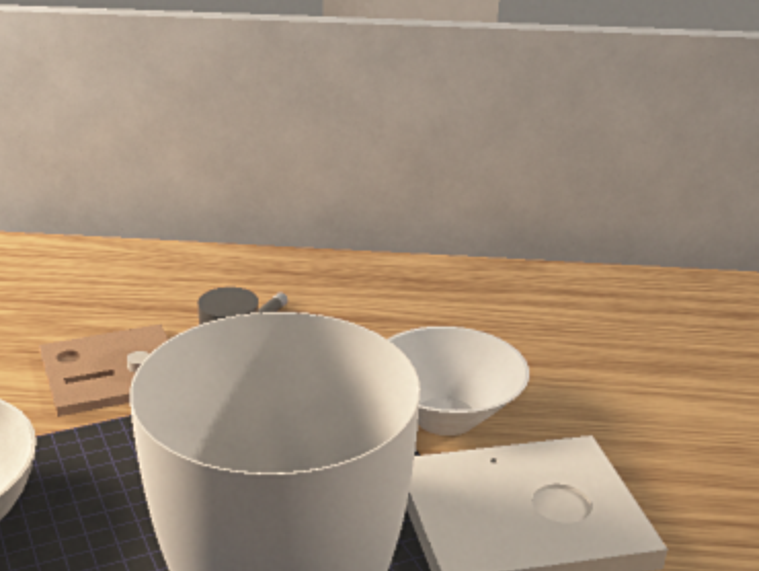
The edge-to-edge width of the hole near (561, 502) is 0.042 m.
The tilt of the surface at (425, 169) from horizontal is 90°.
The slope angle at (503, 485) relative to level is 0°.
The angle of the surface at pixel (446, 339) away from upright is 37°.
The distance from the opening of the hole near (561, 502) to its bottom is 0.004 m.
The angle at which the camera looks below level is 29°.
